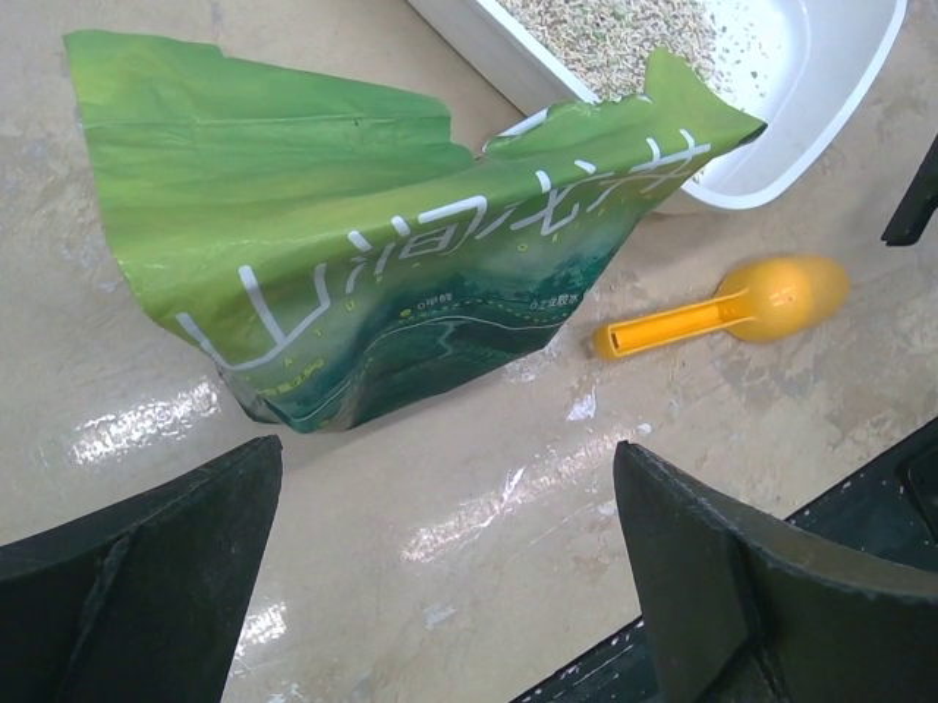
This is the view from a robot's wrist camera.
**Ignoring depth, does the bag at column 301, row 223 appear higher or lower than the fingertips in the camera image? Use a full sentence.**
In the camera image, the bag at column 301, row 223 appears higher than the fingertips.

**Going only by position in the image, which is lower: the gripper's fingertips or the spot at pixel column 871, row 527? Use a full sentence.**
The spot at pixel column 871, row 527 is lower in the image.

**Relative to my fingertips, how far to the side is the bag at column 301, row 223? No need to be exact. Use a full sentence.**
The arm's lateral step to align the jaws with the bag is 4 centimeters to the left.

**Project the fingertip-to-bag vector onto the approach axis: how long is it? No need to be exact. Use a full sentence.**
In the pointing direction, the distance still to close between the jaws and the bag is 5 centimeters.

